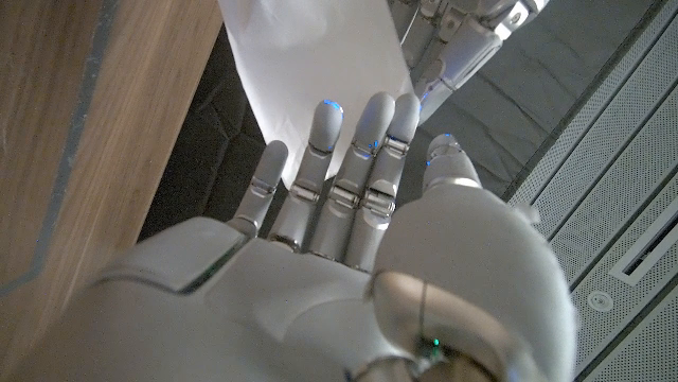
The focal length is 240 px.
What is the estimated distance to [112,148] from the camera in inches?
13.37

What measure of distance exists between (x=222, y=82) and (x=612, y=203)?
5.049ft

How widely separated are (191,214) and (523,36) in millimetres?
916

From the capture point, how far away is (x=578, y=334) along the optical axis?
3.109 ft

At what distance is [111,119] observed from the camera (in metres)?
0.31

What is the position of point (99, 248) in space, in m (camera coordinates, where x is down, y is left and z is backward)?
(0.083, 0.444, -0.428)

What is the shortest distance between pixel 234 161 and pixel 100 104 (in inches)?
11.51

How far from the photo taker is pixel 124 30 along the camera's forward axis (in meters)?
0.27

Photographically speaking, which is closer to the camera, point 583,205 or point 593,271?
point 593,271

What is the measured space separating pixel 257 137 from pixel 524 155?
737mm

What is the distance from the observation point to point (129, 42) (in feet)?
0.93

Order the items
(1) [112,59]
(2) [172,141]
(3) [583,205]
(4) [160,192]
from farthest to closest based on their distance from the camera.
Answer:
(3) [583,205] > (4) [160,192] > (2) [172,141] > (1) [112,59]

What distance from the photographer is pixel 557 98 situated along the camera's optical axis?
629mm

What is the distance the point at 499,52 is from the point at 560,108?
0.814ft

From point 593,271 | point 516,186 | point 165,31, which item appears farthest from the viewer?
point 593,271

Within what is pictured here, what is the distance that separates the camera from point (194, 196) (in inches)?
23.15

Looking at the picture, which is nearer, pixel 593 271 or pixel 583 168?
pixel 593 271

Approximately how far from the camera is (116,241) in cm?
47.3

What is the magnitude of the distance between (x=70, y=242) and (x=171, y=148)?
231mm

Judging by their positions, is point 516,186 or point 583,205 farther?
point 583,205

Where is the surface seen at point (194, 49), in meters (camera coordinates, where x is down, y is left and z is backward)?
(-0.244, 0.262, -0.415)

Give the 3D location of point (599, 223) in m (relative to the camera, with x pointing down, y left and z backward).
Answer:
(0.097, -1.121, -1.032)

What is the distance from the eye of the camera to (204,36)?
431 millimetres
